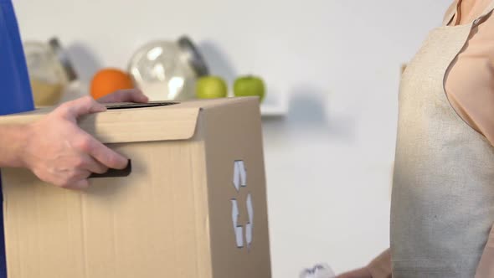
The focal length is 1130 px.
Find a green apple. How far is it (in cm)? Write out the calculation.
Location: (211, 87)
Edge pixels: (196, 87), (227, 88)
Span in the image = sqrt((227 - 196)^2 + (88 - 87)^2) = 31 px
True span: about 6.4 cm
Distance from the camera = focal length * true span / span in the image = 1130 * 6.4 / 31 = 233.3 cm
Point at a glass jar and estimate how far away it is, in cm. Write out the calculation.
Location: (167, 69)
Edge pixels: (129, 72), (207, 66)
Span in the image = sqrt((207 - 129)^2 + (72 - 66)^2) = 78 px
True span: about 16.7 cm
Distance from the camera = focal length * true span / span in the image = 1130 * 16.7 / 78 = 241.9 cm
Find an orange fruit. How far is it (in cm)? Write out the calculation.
Location: (110, 82)
Edge pixels: (90, 87), (130, 76)
Span in the image = sqrt((130 - 90)^2 + (87 - 76)^2) = 41 px
True span: about 8.6 cm
Distance from the camera = focal length * true span / span in the image = 1130 * 8.6 / 41 = 237.0 cm
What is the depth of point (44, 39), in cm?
252.6
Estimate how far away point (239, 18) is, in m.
2.47
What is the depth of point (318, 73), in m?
2.46
